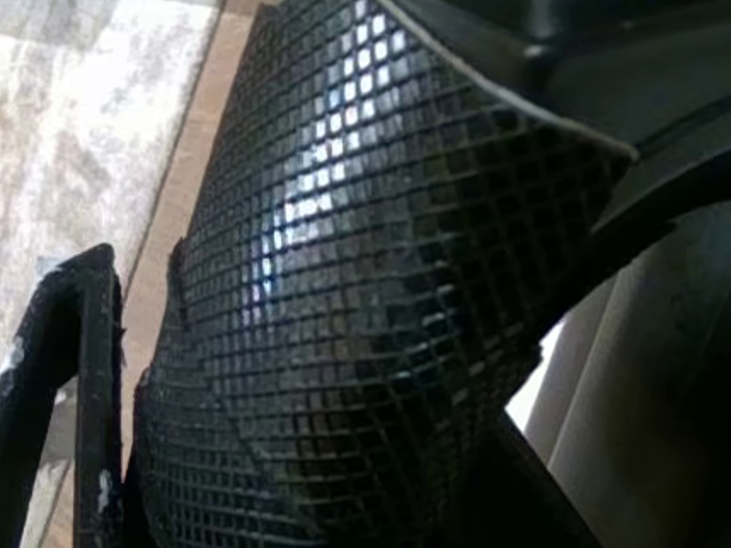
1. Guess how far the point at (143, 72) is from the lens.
1.91 m
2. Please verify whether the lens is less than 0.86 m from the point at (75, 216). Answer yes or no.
no
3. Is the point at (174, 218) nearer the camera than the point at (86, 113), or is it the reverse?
the point at (174, 218)
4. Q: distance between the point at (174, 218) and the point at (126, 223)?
0.16 m
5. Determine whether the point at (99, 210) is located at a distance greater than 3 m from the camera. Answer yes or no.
no
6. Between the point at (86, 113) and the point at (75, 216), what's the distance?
0.20 m
